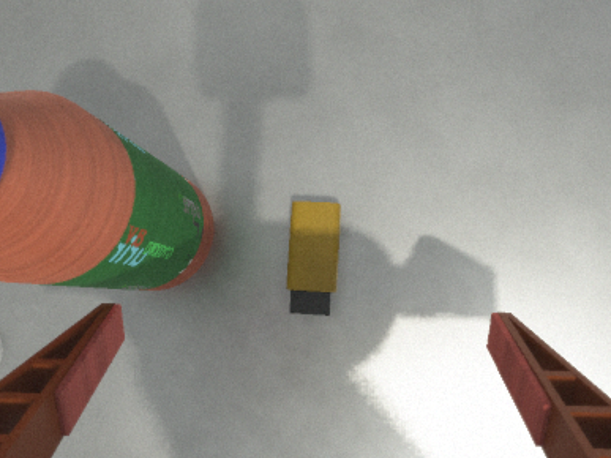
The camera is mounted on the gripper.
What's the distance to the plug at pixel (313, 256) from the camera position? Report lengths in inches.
Approximately 8.4 in.
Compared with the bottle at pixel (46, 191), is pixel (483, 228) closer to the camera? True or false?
False
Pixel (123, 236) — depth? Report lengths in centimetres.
I'd estimate 15.2 cm.
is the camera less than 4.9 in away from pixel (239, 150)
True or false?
False
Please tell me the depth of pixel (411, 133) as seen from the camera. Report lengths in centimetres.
Looks like 22.6 cm.
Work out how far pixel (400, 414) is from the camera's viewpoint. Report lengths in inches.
Looks like 8.3 in.
